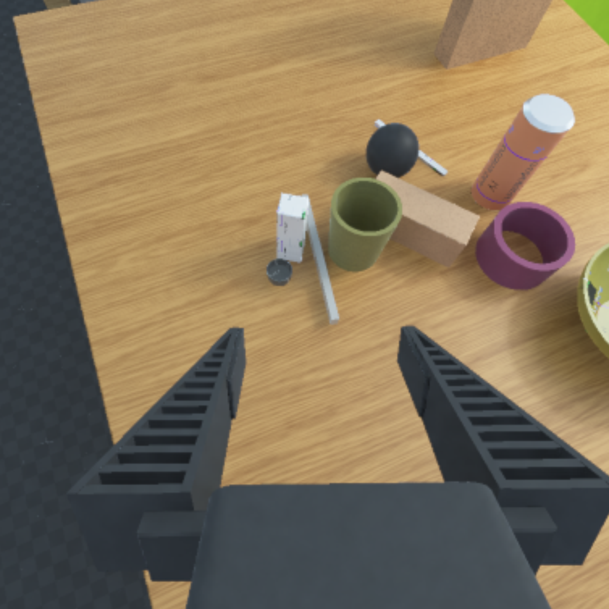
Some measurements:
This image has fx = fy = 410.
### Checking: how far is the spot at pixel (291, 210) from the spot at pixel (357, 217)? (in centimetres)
10.9

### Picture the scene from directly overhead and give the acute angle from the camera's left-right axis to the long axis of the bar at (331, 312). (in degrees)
78

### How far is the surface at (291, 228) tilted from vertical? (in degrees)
0

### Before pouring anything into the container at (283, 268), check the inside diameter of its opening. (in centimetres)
2.8

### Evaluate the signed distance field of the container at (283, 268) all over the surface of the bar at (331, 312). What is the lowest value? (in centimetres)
3.0

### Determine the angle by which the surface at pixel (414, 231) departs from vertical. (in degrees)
1

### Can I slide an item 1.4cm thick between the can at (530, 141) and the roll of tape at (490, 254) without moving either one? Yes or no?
Yes

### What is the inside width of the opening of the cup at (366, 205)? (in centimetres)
6.5

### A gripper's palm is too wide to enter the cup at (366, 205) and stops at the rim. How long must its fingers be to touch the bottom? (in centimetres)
8.1

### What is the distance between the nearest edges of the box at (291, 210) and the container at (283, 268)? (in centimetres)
0.7

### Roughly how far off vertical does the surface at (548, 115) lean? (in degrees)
89

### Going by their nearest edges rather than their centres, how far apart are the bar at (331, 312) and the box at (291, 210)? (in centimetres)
0.8

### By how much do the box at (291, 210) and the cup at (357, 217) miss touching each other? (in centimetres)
2.3

